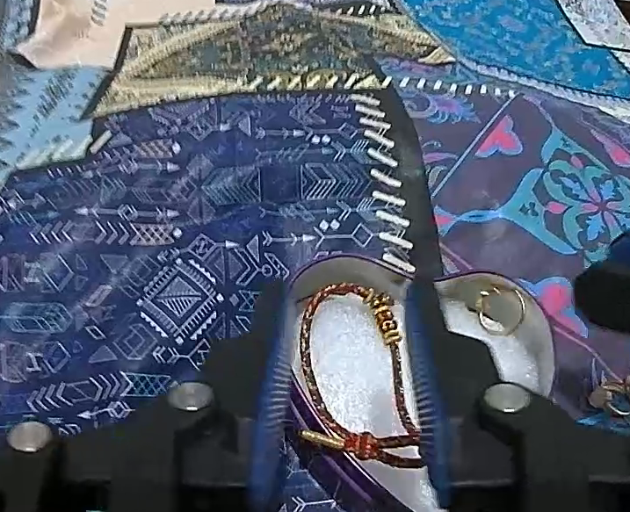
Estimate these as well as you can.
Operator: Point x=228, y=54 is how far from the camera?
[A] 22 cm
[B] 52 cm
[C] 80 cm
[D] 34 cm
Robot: D
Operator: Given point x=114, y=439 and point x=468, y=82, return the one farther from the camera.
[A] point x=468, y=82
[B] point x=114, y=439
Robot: A
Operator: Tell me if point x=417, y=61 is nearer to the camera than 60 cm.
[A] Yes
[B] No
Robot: A
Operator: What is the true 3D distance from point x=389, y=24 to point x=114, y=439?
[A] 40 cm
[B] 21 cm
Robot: A
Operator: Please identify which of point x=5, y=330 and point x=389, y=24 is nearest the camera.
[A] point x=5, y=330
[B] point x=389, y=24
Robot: A
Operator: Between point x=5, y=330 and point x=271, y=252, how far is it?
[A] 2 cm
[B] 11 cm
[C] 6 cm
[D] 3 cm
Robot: B
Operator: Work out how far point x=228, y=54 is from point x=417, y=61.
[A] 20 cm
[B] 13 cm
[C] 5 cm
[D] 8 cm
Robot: B
